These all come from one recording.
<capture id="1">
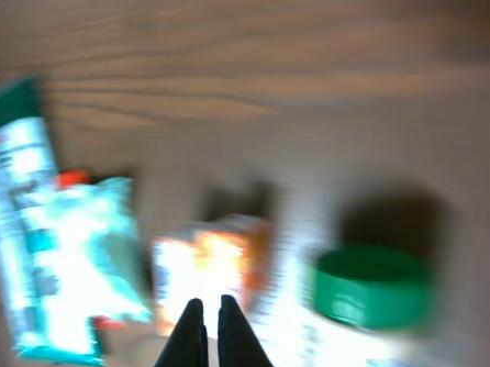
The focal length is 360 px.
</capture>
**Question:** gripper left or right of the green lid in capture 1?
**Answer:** left

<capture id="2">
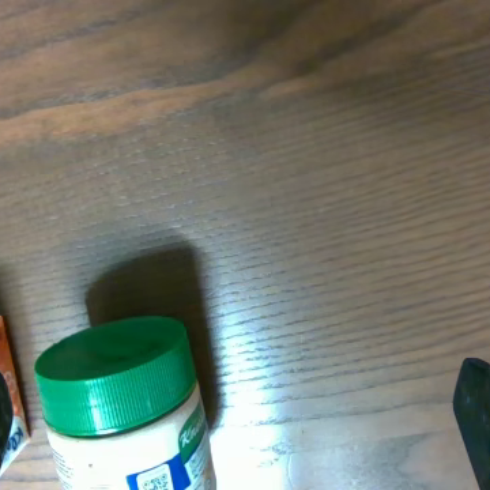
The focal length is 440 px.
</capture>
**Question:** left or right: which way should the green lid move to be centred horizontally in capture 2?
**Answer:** right

